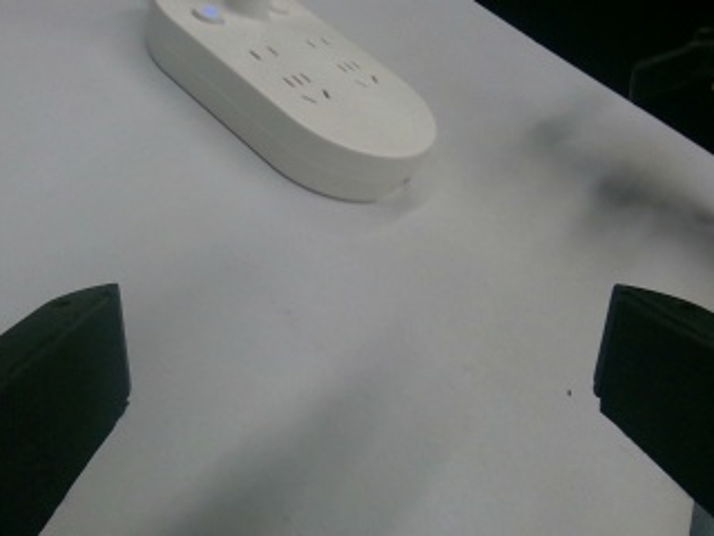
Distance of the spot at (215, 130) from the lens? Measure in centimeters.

23.6

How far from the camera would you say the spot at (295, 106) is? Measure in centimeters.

22.1

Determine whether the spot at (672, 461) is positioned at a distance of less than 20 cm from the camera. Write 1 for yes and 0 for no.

1

